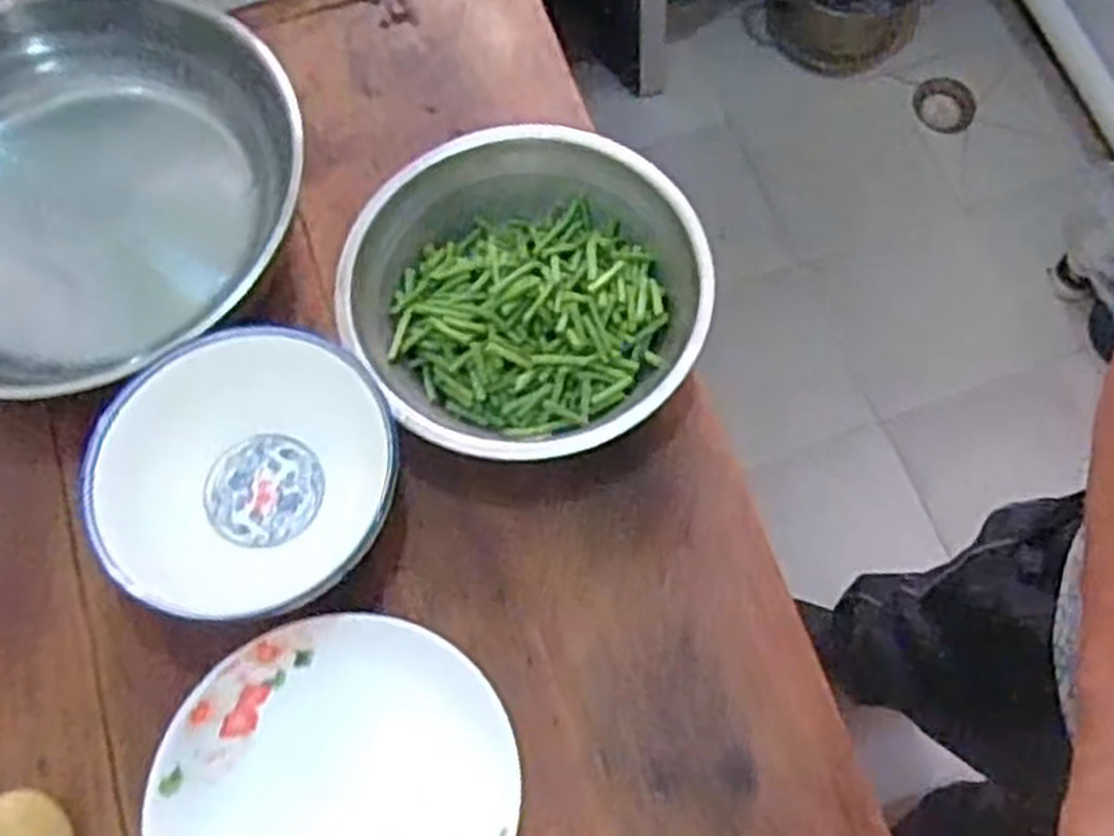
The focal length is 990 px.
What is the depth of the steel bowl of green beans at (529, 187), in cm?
64.8
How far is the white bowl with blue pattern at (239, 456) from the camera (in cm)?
59.0
